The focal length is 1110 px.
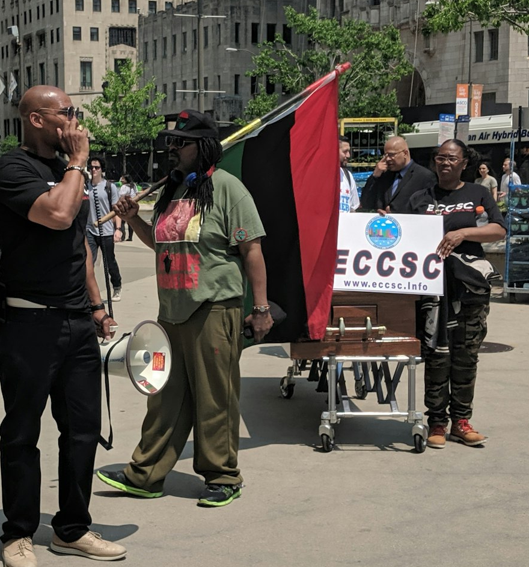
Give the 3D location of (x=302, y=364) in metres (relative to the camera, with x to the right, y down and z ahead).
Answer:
(0.29, 0.62, 8.52)

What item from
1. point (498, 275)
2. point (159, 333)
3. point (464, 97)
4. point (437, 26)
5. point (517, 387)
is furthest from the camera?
point (437, 26)

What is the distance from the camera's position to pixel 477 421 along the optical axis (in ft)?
25.1

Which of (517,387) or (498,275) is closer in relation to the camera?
(498,275)

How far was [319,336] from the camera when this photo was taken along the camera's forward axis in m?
6.64

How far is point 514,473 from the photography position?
20.7 ft

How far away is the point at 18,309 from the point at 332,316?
2887 millimetres

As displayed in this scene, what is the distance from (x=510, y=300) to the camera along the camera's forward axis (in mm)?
15118

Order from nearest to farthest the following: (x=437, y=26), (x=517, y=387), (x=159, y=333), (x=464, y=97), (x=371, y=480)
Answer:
(x=159, y=333) → (x=371, y=480) → (x=517, y=387) → (x=464, y=97) → (x=437, y=26)

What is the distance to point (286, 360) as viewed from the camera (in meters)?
10.2

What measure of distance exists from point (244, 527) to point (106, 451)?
1.78 metres

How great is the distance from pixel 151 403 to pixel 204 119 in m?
1.49

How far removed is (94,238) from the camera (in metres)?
14.2

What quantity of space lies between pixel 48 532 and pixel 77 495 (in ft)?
1.51

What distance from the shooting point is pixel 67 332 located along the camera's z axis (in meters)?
4.63

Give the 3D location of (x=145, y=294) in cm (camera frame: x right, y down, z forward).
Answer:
(-167, 15, 1557)

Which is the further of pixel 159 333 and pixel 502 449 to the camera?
pixel 502 449

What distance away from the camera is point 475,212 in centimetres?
697

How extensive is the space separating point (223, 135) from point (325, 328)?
1774 mm

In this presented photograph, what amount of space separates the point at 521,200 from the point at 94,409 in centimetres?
1088

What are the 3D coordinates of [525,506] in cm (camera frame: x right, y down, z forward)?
(133, 113, 566)

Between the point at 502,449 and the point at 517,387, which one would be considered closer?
the point at 502,449

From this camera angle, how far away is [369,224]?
285 inches
